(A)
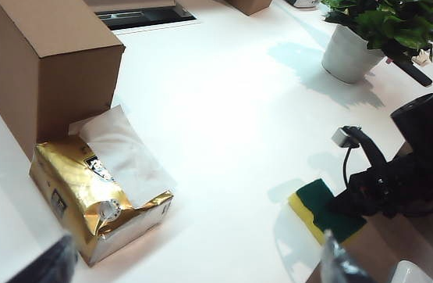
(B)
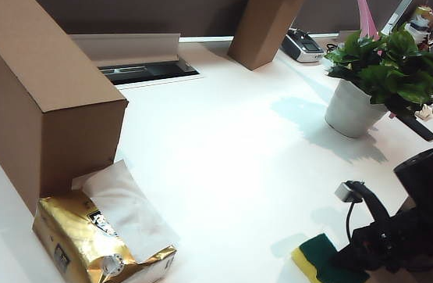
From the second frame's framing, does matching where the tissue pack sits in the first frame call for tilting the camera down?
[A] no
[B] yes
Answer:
[B] yes
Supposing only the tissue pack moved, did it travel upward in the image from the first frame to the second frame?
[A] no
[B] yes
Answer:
[A] no
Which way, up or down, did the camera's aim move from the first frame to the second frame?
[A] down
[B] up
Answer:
[B] up
